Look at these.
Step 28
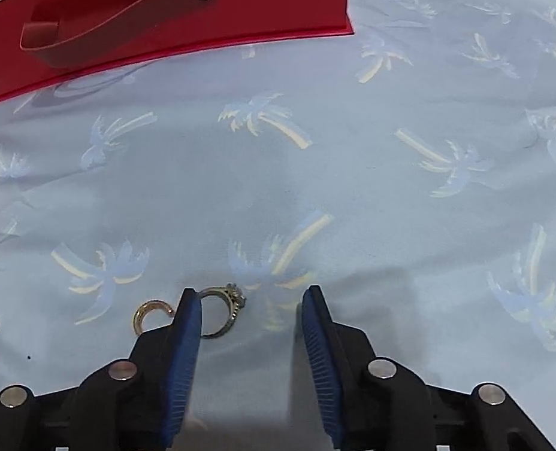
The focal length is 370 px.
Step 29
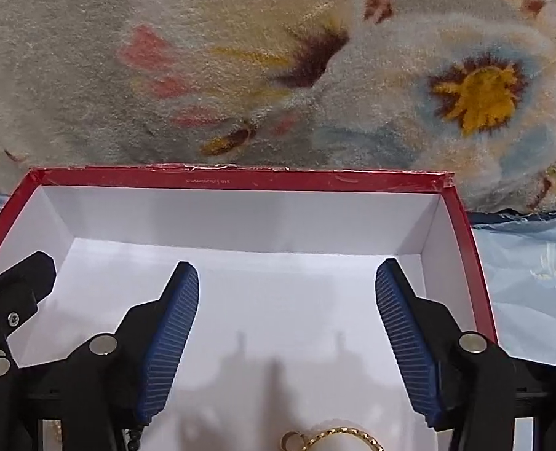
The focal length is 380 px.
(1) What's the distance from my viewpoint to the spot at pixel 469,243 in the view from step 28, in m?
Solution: 0.141
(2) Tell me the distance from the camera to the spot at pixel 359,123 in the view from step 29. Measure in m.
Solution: 0.273
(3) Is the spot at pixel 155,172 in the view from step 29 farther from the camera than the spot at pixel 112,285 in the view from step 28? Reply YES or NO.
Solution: YES.
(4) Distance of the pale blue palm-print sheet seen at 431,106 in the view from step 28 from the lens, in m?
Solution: 0.189
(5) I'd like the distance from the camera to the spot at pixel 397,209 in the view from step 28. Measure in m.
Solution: 0.154
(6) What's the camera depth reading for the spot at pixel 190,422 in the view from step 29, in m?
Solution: 0.225
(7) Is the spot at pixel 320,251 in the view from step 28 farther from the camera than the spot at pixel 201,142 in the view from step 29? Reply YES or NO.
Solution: NO.
